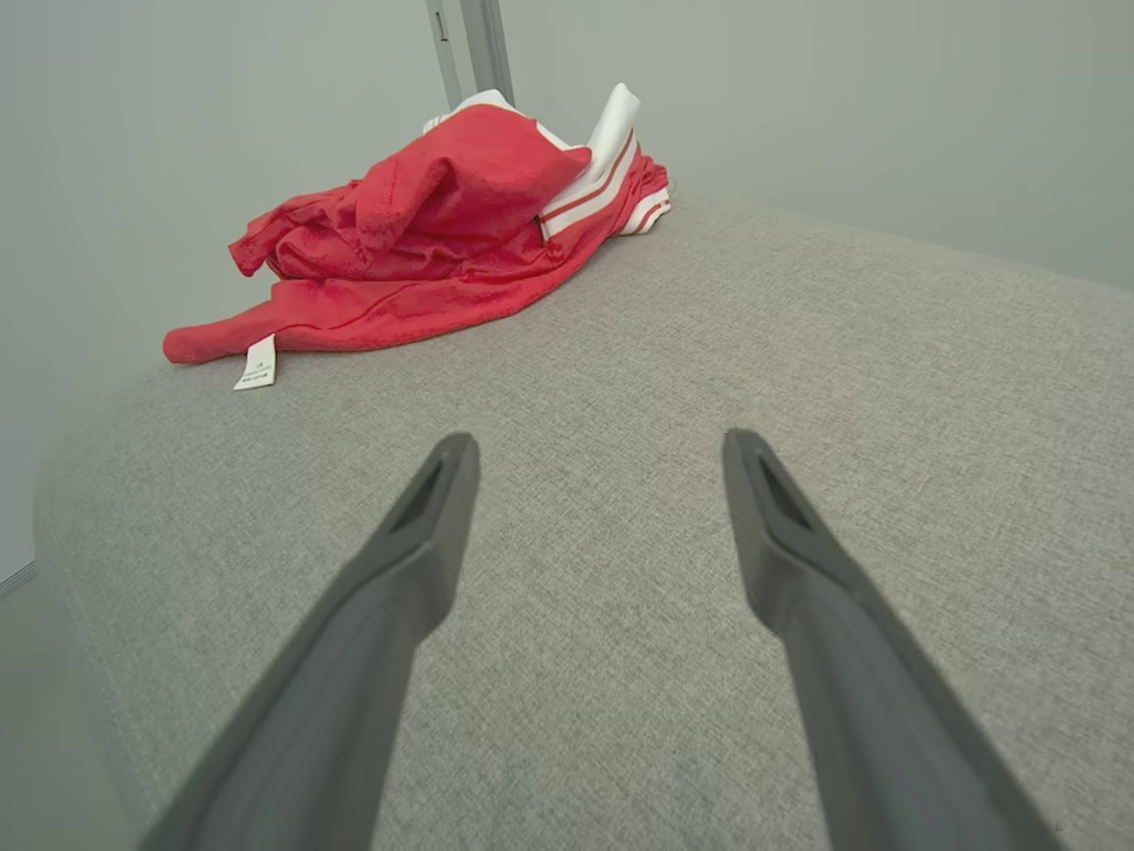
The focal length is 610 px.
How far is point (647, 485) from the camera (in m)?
0.244
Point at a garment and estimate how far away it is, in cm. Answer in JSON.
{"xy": [409, 255], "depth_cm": 35.3}
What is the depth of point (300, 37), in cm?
70.3
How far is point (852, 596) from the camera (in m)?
0.074
